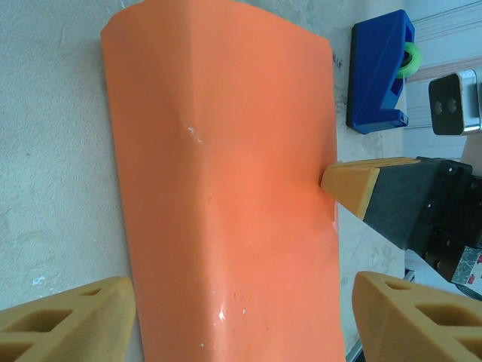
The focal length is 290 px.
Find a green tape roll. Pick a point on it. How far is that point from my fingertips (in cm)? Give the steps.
Where the fingertips would meet: at (240, 286), depth ~ 9.4 cm
Green tape roll: at (412, 60), depth ~ 38.5 cm
Forward = object depth - fingertip depth = 38.5 - 9.4 = 29.1 cm
Right of the fingertips ~ 23.1 cm
Down from the fingertips ~ -19.1 cm
Distance = sqrt(forward**2 + right**2 + down**2) = sqrt(29.1**2 + 23.1**2 + (-19.1)**2) = 41.8 cm
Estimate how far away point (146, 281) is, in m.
0.165
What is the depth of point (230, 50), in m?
0.145
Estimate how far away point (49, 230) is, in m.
0.154
